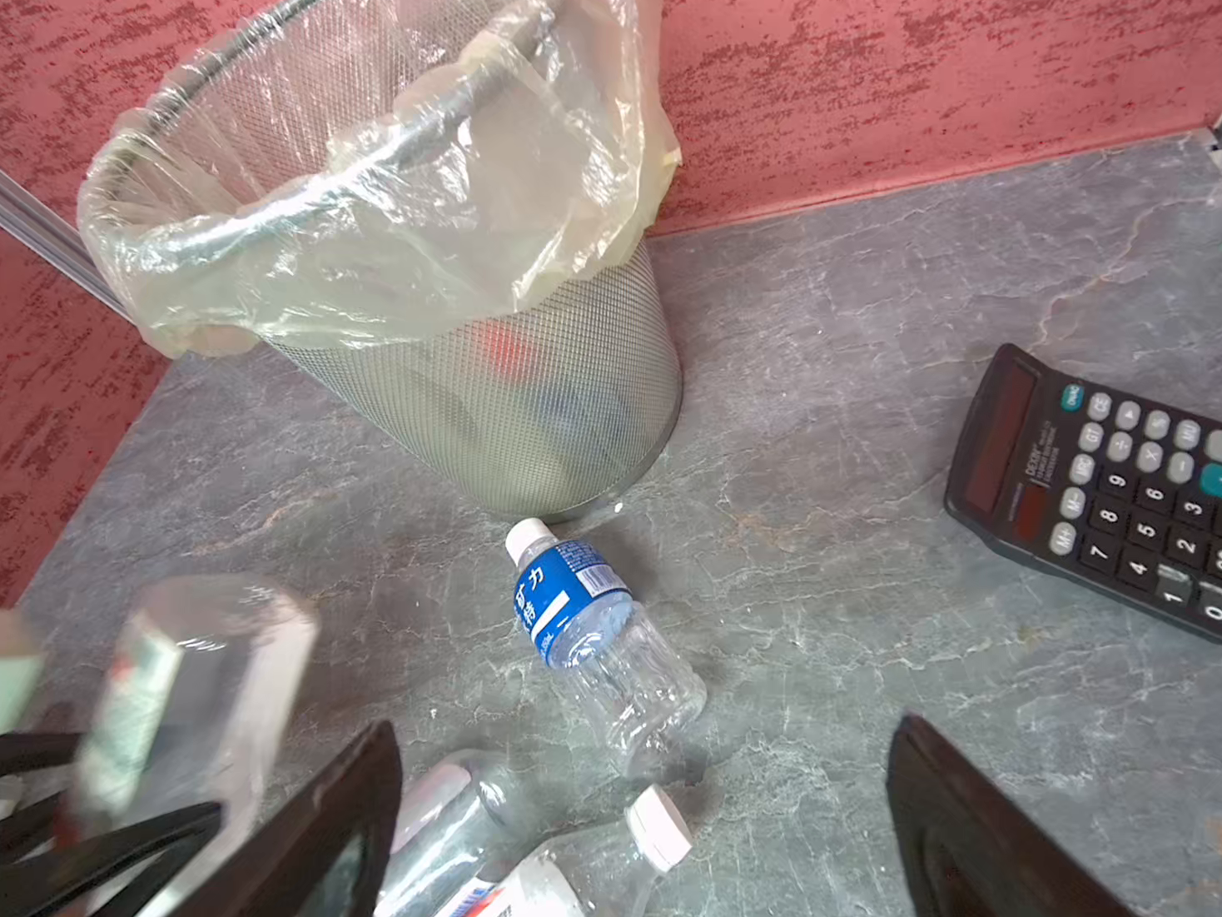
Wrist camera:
Does the bottle near (626,678) surpass 100 mm in width?
nope
I'm curious how long the bottle near (626,678) is. Give it in mm. Just the number.
163
camera to the bottle near (626,678) distance pls
Give it in mm. Just the number.
355
Depth estimate for the black calculator, please. Give it in mm. Just the number.
306
